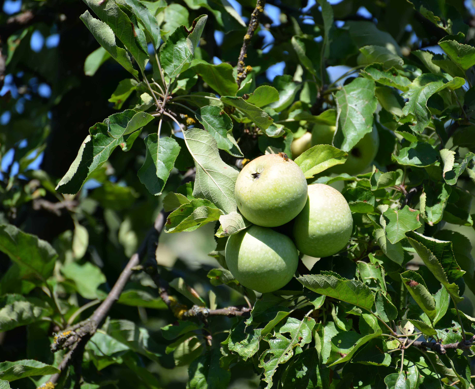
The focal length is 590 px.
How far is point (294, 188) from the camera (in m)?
0.486
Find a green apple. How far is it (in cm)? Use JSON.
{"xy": [323, 222], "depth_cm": 49.9}
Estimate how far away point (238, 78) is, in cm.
59.0
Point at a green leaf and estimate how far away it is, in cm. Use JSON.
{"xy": [211, 170], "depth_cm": 53.2}
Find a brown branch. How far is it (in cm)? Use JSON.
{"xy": [99, 315], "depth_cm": 66.1}
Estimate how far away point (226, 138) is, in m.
0.551
